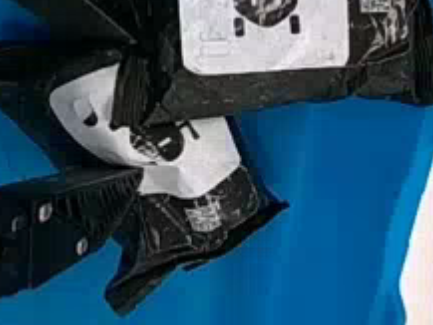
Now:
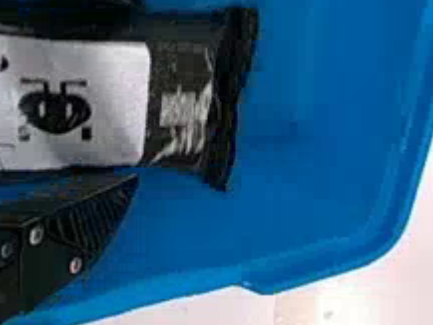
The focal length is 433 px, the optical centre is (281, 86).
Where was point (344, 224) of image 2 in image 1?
out of view
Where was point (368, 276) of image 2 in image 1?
out of view
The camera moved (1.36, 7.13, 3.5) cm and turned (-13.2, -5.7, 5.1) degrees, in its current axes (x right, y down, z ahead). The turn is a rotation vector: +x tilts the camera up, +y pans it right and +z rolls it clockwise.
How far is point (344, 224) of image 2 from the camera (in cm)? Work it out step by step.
In image 1: out of view, so can't triangulate
Depth by eye ≈ 21.4 cm
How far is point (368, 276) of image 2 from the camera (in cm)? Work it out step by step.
In image 1: out of view, so can't triangulate
Depth by eye ≈ 34.1 cm
